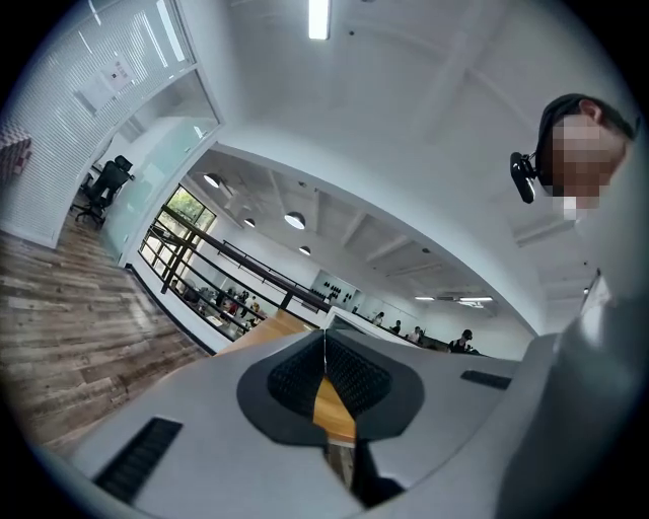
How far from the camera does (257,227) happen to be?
569.8cm

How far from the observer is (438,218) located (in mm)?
1620

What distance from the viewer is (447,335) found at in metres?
4.27

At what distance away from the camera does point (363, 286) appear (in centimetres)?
552.7

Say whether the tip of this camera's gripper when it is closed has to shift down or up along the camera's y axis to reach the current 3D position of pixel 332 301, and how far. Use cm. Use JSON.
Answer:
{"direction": "down", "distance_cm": 167.4}

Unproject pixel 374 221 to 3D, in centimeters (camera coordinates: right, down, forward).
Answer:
(143.4, -95.0, 406.0)

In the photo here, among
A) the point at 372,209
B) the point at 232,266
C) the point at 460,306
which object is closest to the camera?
the point at 372,209

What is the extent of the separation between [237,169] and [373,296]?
636.3cm

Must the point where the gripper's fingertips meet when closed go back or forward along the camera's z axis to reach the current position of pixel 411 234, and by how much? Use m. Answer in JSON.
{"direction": "forward", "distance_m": 1.517}

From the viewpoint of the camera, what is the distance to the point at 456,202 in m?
1.72

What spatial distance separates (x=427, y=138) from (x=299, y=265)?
17.125ft

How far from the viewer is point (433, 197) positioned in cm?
169.2

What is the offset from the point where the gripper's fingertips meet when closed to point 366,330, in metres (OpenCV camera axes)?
(0.152, 0.223, 0.408)

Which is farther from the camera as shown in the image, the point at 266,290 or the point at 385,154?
the point at 266,290

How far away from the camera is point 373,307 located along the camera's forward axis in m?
5.49

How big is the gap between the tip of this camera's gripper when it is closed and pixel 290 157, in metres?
2.00

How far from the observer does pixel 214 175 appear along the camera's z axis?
323.8 cm

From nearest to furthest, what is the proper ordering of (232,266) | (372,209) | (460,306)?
1. (372,209)
2. (460,306)
3. (232,266)

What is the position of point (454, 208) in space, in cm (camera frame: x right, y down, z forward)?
(183.6, -66.2, 169.6)

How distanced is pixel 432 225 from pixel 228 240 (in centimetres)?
648.4

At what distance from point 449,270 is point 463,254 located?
295.3 centimetres

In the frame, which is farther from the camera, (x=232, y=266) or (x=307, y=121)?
(x=232, y=266)

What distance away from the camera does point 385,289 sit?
18.100 ft

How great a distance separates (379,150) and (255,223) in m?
5.16

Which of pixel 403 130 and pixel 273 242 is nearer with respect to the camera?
pixel 403 130

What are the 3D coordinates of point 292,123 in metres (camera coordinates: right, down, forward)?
(-0.442, -1.950, 1.813)

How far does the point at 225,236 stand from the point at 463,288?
8.91 metres
